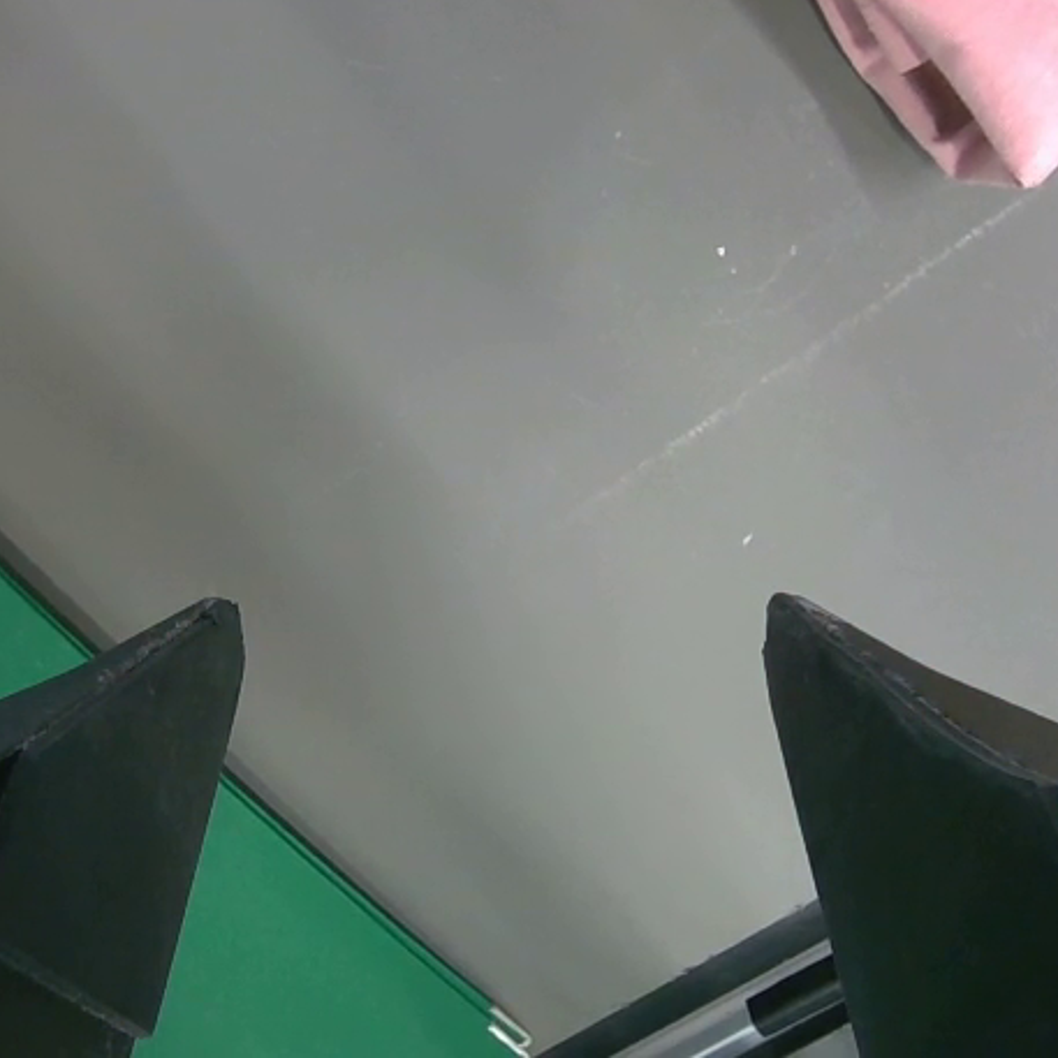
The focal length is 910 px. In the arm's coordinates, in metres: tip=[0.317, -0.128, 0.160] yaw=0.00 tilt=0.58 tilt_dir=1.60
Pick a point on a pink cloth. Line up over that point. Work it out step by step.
Pink cloth: at (1003, 52)
Spot straight below the gripper: (514, 434)
Gap right in the picture ≈ 0.115 m
Gap up in the picture ≈ 0.101 m
Picture right, in the arm's axes = (cos(yaw), sin(yaw)) = (cos(0.00), sin(0.00)) = (1.000, 0.000)
Picture up, in the arm's axes = (-sin(yaw), cos(yaw)) = (0.000, 1.000)
Move = gap right · picture right + gap up · picture up = 0.115 · (1.000, 0.000) + 0.101 · (0.000, 1.000) = (0.115, 0.101) m
Goal = tip + move = (0.317, -0.128) + (0.115, 0.101) = (0.432, -0.027) m
Distance to move = √(0.115² + 0.101²) = 0.153 m
Lined up before moving (within 0.02 m)? 0.153 ≥ 0.02, so no
